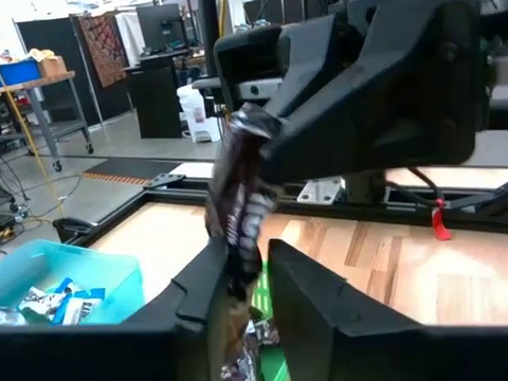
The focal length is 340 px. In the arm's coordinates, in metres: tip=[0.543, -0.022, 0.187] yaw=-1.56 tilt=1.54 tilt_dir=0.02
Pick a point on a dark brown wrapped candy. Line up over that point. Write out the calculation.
Dark brown wrapped candy: at (234, 206)
Going straight down, the gripper lands at: (249, 253)
Gap right in the picture ≈ -0.003 m
Gap up in the picture ≈ -0.002 m
Picture right, in the arm's axes = (cos(yaw), sin(yaw)) = (cos(-1.56), sin(-1.56)) = (0.011, -1.000)
Picture up, in the arm's axes = (-sin(yaw), cos(yaw)) = (1.000, 0.011)
Move = gap right × picture right + gap up × picture up = -0.003 × (0.011, -1.000) + (-0.002) × (1.000, 0.011) = (-0.002, 0.003) m
Goal = tip + move = (0.543, -0.022) + (-0.002, 0.003) = (0.541, -0.019) m
Length of the move = √((-0.002)² + 0.003²) = 0.004 m
Lined up before the move (within 0.02 m)? 0.004 < 0.02, so yes
